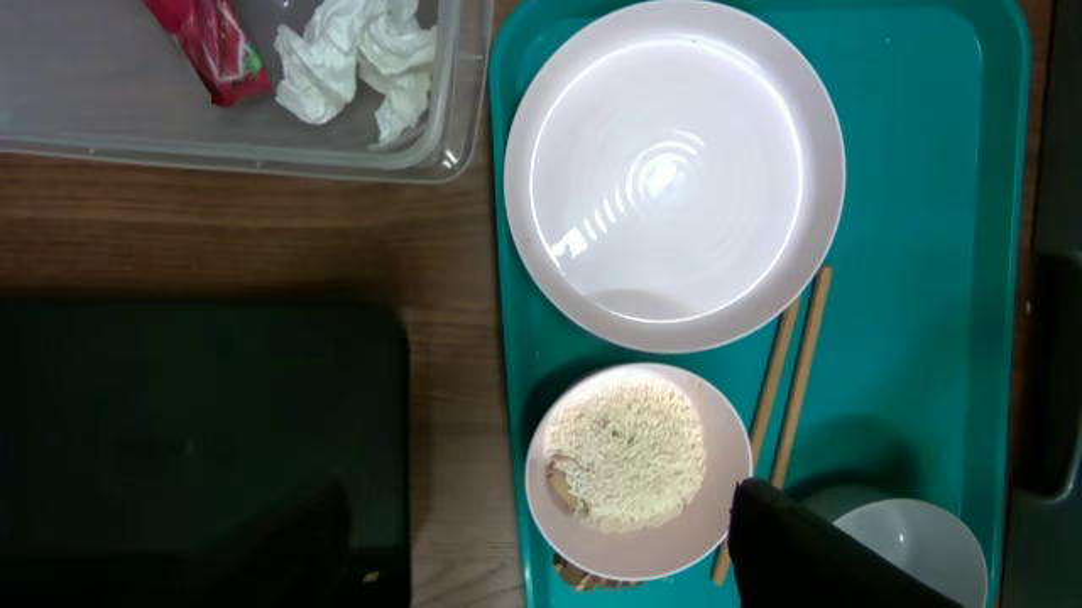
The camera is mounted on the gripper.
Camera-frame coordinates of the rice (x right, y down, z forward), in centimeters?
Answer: (4.7, 8.1, 31.0)
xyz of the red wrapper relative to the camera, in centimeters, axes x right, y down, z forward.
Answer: (-15.3, -12.1, 25.9)
